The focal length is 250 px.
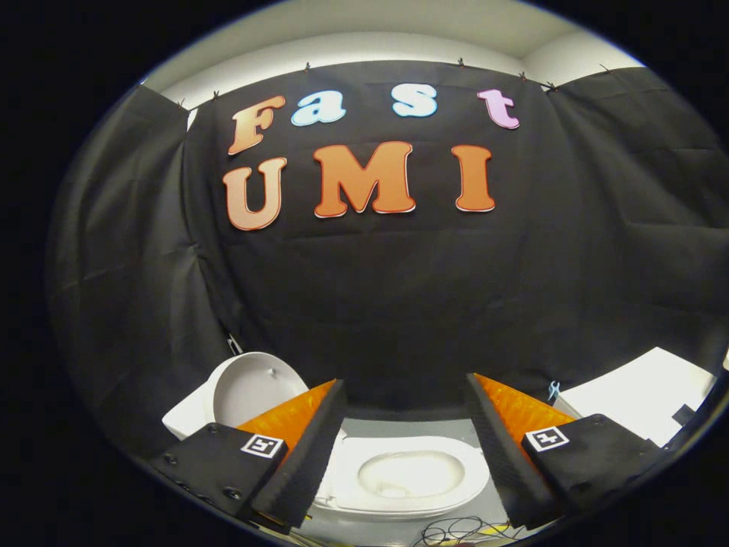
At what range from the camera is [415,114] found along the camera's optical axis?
858mm

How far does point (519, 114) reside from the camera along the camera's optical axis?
802 mm

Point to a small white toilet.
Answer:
(405, 474)

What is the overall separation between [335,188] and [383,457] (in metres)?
1.03

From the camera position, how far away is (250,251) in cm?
101.4

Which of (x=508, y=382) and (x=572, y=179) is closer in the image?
(x=572, y=179)

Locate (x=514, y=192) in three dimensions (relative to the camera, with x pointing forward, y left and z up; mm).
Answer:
(868, -620, 409)

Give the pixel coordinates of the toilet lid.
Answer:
[248,387]

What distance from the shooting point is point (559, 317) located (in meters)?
0.88

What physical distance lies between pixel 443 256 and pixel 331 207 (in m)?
0.48

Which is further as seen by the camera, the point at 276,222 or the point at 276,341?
the point at 276,341

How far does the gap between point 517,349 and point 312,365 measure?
97.9 centimetres

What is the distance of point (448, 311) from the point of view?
959 mm

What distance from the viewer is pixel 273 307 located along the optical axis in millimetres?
1061

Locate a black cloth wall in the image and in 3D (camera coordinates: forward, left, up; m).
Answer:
(397, 289), at (0.962, -0.128, -0.073)

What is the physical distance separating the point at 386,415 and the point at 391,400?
125 millimetres

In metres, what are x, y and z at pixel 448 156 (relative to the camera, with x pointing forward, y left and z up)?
(0.874, -0.322, 0.555)

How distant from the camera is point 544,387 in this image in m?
0.93

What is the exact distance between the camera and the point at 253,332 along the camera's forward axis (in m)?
1.13
